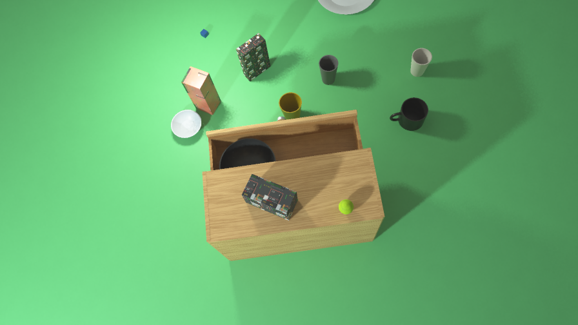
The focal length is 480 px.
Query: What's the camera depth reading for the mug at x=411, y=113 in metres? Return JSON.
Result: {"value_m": 1.71}
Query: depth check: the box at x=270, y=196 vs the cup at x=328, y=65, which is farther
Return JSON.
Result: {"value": "cup"}
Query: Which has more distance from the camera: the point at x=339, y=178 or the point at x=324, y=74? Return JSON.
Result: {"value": "point at x=324, y=74"}
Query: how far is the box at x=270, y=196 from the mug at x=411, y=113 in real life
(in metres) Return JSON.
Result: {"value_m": 0.73}
